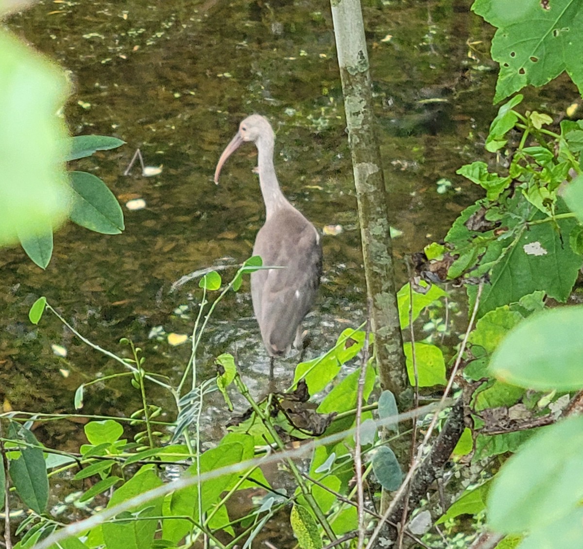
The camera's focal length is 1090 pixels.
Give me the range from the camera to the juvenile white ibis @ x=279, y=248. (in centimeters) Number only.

237.4

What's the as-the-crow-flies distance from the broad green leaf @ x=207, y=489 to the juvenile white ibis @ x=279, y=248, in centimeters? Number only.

115.1

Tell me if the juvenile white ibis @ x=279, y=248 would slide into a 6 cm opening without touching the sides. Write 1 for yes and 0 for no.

0

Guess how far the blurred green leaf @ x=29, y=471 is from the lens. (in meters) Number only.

1.280

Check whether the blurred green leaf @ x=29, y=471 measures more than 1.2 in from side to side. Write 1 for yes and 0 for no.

1

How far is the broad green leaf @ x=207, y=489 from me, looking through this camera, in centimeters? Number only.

126.7

